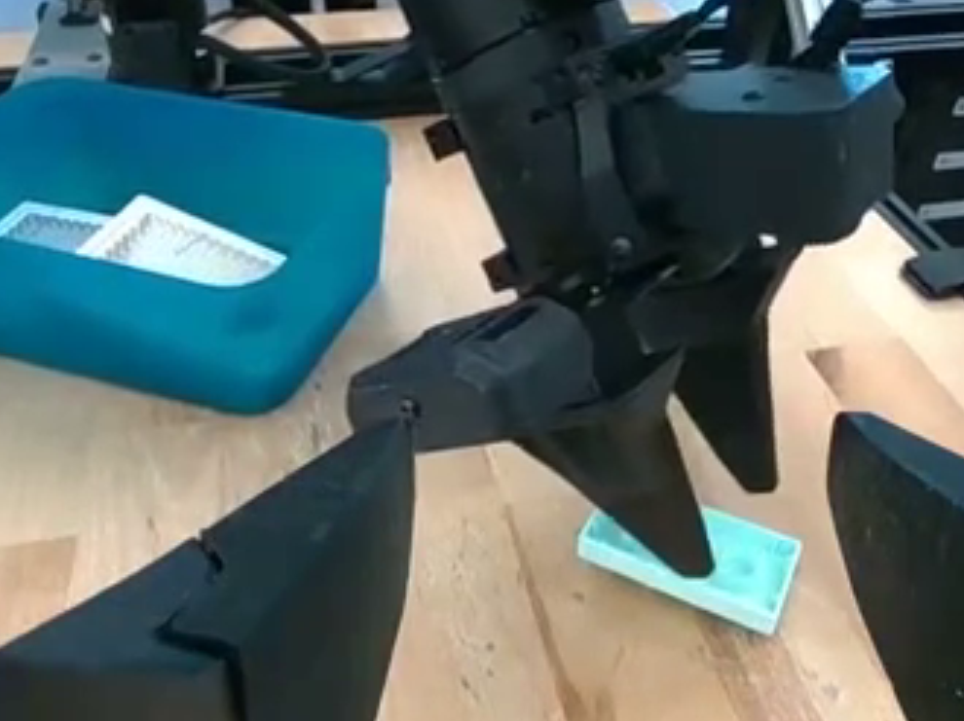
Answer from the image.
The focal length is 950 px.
Prompt: Give the fingertip-relative position of the green plastic block seen at [743, 591], gripper frame. Answer in cm. Answer in a sentence.
Response: Move the gripper 5.4 centimeters to the right, 12.9 centimeters down and 13.9 centimeters forward.

Prompt: Compute the distance between the fingertips and the teal bin seen at [74, 141]. Answer in cm. Answer in a sentence.
Response: The teal bin seen at [74, 141] is 41.4 centimeters away.

